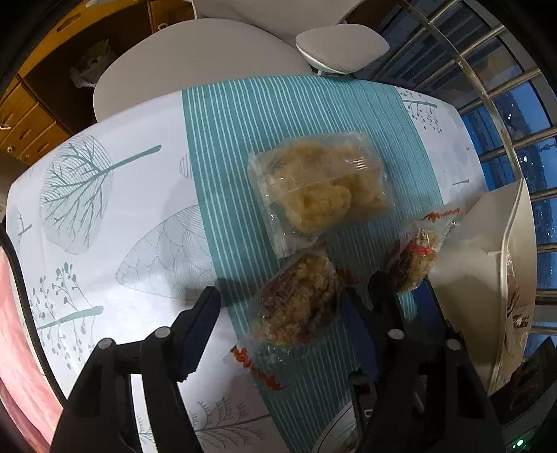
How much larger is the depth of pixel <338, 233> than that of the pale snack bag at pixel <319, 186>? (in cm) -> 3.5 cm
How much larger is the depth of pixel <274, 360> than that of pixel <389, 329>? (in cm) -> 5.1 cm
how far is the pale snack bag at pixel <319, 186> from the brown snack packet at pixel <299, 303> in real life
(in cm) -> 6.1 cm
Give the depth of the table at pixel <146, 115> relative to the camera. (in cm) -> 11.9 cm
